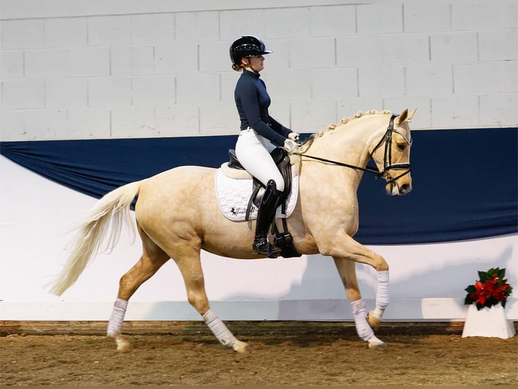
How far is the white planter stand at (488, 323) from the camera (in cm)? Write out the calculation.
Opposite edges: (462, 329), (515, 331)
Real span ≈ 39.3 cm
Apparent span = √((515 − 462)² + (331 − 329)²) = 53 px
Focal length ≈ 1340 px
Distance from the camera = focal length × real span / apparent span = 1340 × 39.3 / 53 = 993.6 cm
